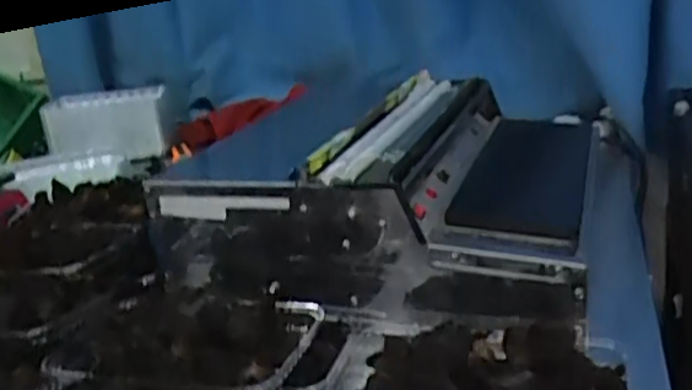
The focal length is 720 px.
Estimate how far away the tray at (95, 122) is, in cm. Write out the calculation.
Opposite edges: (44, 132), (160, 119)
Physical size ~ 22.3 cm
Size in the image = sqrt((160 - 44)**2 + (132 - 119)**2) = 117 px
Depth = focal length * physical size / size in the image = 720 * 22.3 / 117 = 137.2 cm
